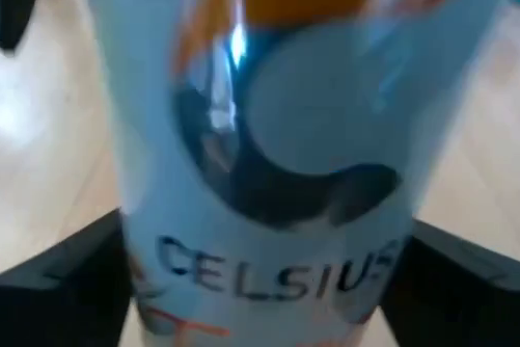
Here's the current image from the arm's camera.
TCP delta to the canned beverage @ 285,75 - right by 0.0 cm, up by 5.0 cm, back by 4.7 cm
